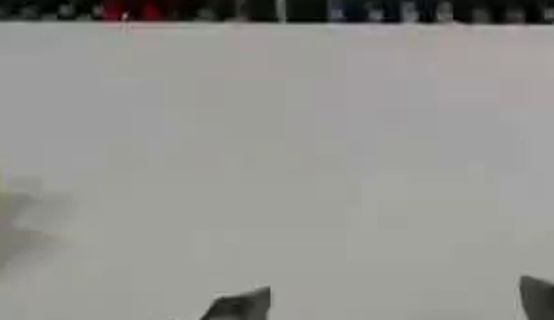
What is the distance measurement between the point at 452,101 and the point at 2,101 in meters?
0.353

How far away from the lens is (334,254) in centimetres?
34.4

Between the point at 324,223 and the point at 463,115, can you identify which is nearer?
the point at 324,223

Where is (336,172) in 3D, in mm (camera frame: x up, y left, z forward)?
(-8, -40, 412)

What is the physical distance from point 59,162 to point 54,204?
5.0 centimetres

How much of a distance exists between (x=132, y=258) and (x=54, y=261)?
41 millimetres

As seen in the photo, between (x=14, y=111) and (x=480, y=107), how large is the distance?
0.357m

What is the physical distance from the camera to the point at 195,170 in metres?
0.428

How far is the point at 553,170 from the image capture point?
1.288ft

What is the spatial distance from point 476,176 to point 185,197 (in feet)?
0.604

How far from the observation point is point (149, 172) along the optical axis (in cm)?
43.1

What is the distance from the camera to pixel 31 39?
2.125 feet

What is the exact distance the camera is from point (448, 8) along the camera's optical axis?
3.942ft

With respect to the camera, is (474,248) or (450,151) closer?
(474,248)

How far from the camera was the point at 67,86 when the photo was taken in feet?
1.814

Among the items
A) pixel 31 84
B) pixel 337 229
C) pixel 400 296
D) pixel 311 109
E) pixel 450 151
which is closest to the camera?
pixel 400 296

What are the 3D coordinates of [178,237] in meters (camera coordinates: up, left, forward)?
(-0.044, 0.054, 0.370)

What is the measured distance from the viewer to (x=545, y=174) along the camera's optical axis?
38.9 centimetres

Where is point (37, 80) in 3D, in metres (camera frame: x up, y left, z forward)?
(0.065, 0.195, 0.564)

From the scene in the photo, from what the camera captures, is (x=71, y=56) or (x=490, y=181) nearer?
(x=490, y=181)

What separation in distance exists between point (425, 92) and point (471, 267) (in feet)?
0.686

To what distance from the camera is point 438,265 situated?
1.074ft

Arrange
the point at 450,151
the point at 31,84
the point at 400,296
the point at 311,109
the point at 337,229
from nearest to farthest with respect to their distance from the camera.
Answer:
the point at 400,296 → the point at 337,229 → the point at 450,151 → the point at 311,109 → the point at 31,84
